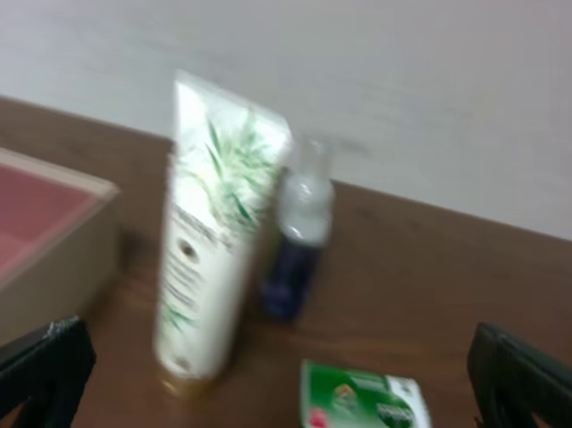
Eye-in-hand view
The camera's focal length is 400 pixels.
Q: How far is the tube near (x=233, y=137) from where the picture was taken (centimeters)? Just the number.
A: 18.6
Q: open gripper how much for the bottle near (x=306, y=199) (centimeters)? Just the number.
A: 4.1
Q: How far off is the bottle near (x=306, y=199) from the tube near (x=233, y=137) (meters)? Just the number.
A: 0.130
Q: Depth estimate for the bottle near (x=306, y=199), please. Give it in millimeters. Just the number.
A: 305
